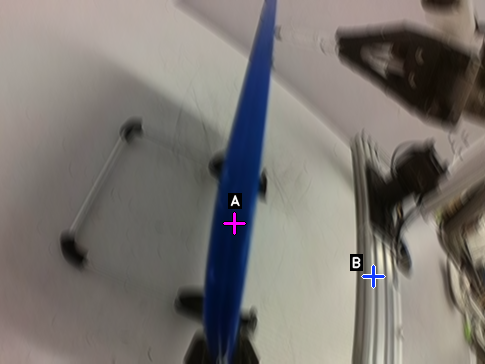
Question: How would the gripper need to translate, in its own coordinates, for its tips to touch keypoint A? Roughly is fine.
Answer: 0.00 meters to the right, 0.06 meters up and 0.01 meters back, gripper frame.

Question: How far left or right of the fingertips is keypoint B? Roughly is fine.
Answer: My estimate is 0.23 meters to the right.

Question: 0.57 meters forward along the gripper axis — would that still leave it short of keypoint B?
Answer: No.

